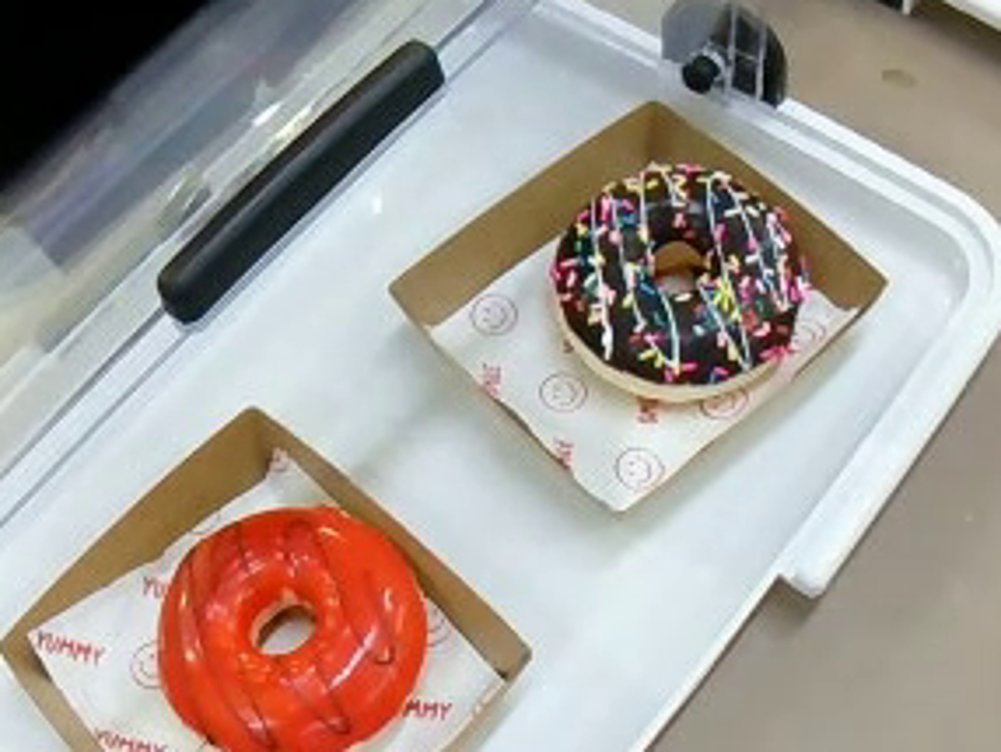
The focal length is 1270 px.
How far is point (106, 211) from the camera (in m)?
0.313
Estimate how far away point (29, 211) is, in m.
0.320
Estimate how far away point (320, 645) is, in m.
0.407
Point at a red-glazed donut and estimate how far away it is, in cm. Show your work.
Pixel: (309, 701)
Opposite edges: (159, 636), (425, 636)
Size in pixels = 425 − 159 = 266 px
Physical size ≈ 9.0 cm
Depth = focal length × physical size / size in pixels = 1270 × 9.0 / 266 = 43.0 cm
